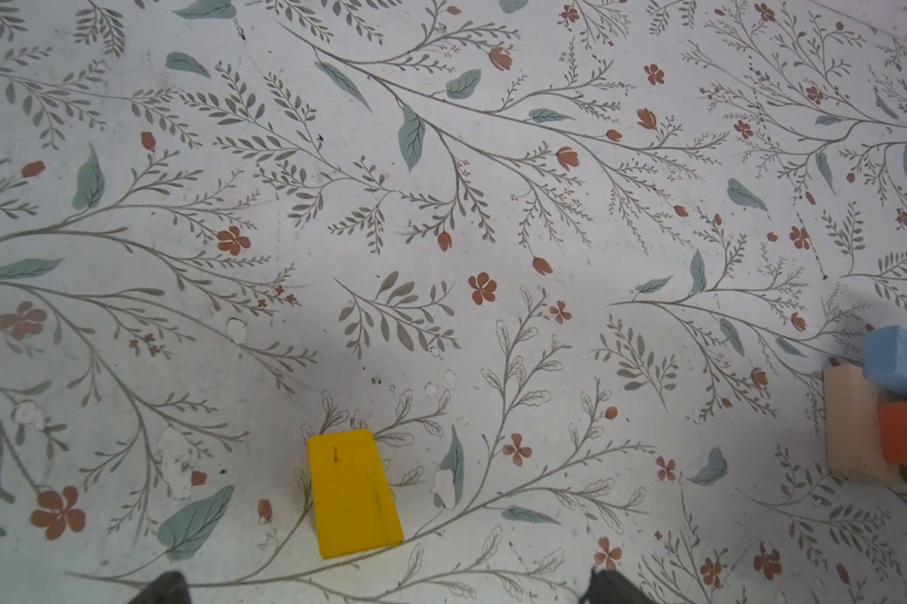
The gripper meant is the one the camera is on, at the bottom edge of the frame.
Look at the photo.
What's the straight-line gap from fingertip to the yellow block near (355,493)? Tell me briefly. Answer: I estimate 70 millimeters.
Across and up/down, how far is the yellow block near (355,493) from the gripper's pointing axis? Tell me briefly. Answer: Shift 14 millimeters left and 30 millimeters down.
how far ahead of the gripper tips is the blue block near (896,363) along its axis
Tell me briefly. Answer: It's 142 millimeters.
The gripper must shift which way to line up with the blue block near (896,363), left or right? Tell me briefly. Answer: I'd say right.
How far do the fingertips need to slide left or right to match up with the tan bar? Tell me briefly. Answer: I'd say 258 millimeters right.
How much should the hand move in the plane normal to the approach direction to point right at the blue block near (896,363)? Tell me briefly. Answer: Shift 279 millimeters right and 21 millimeters down.
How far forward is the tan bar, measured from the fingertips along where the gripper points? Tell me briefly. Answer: I'd say 130 millimeters.
